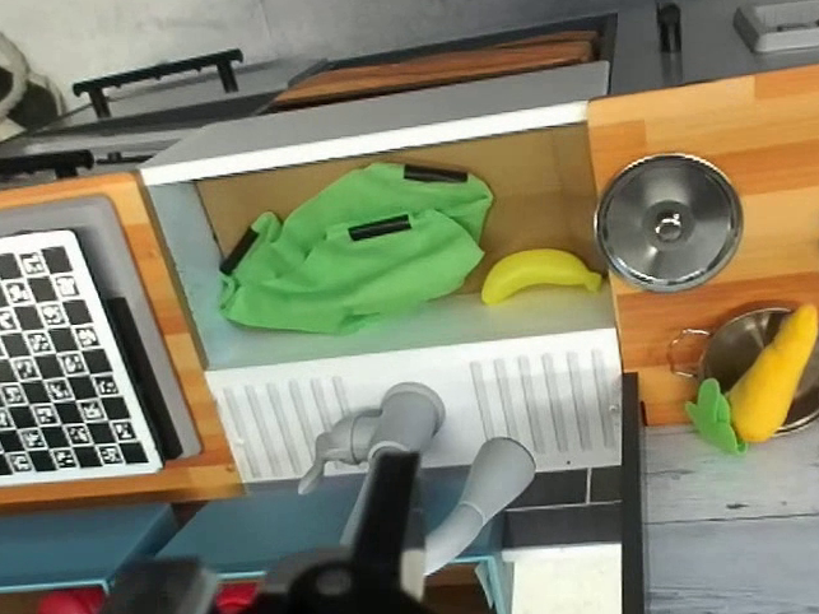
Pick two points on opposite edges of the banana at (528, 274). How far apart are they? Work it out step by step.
True size ~ 8.3 cm
Opposite edges: (484, 280), (586, 267)
Size in pixels = sqrt((586 - 484)**2 + (280 - 267)**2) = 103 px
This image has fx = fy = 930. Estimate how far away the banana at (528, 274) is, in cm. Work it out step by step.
Distance from the camera = focal length * true size / size in pixels = 930 * 8.3 / 103 = 74.9 cm
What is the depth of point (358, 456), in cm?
69.0
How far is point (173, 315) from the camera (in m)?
0.724
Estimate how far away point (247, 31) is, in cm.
117.6
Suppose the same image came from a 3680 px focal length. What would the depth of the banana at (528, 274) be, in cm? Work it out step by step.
Distance from the camera = focal length * true size / size in pixels = 3680 * 8.3 / 103 = 296.5 cm
